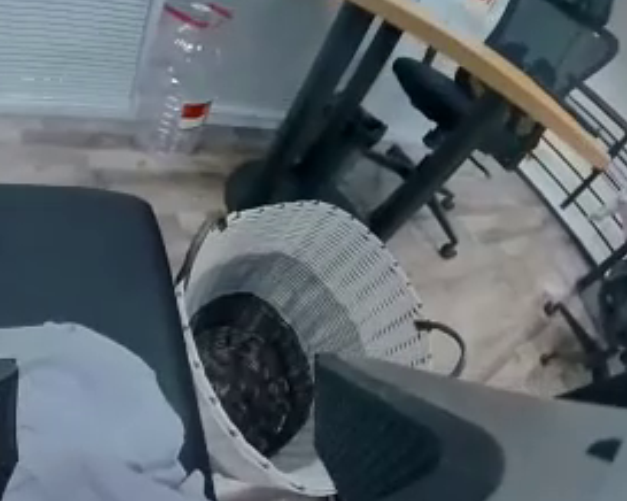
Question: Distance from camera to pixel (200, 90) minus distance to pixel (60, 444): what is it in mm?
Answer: 742 mm.

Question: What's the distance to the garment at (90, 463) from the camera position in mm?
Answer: 195 mm.

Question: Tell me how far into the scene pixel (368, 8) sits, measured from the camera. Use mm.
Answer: 417 mm.

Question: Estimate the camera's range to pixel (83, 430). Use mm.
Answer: 201 mm.

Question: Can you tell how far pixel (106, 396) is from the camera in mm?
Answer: 220 mm.

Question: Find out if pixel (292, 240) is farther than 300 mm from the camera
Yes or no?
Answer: Yes.

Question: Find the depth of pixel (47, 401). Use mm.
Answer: 190 mm.

